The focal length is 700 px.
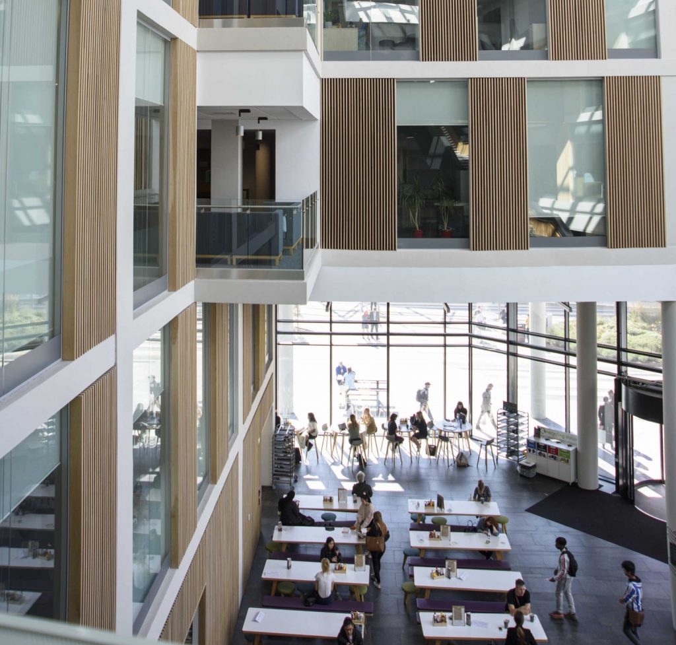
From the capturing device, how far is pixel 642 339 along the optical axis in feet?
53.2

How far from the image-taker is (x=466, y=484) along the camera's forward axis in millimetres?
16969

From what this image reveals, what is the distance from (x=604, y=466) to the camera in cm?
1805

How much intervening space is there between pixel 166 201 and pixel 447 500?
404 inches

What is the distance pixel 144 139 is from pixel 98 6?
167cm

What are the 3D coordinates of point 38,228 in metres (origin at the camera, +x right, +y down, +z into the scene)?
(-1.79, -0.56, 4.18)

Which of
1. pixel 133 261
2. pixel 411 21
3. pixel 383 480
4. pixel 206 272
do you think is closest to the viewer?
pixel 133 261

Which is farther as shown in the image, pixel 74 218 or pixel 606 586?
pixel 606 586

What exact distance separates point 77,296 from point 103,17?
204 cm

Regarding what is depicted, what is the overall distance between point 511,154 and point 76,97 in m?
9.77

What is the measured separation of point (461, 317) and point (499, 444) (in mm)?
4033

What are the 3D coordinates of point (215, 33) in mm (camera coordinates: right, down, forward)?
(-1588, -3748, 9094)

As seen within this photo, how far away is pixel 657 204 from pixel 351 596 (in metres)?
8.80

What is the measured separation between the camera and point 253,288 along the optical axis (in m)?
8.39

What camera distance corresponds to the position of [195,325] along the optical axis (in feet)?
26.7

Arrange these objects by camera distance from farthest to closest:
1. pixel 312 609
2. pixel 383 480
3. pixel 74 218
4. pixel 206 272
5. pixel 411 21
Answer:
pixel 383 480, pixel 411 21, pixel 312 609, pixel 206 272, pixel 74 218

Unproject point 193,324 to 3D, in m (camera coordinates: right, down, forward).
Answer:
(-1.65, 0.02, 8.00)

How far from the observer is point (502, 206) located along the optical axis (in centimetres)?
1284

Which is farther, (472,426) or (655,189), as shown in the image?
(472,426)

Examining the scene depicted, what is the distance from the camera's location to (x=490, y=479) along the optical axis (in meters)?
17.5

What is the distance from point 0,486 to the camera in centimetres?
365

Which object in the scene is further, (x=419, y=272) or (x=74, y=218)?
(x=419, y=272)

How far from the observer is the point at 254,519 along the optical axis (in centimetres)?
1377
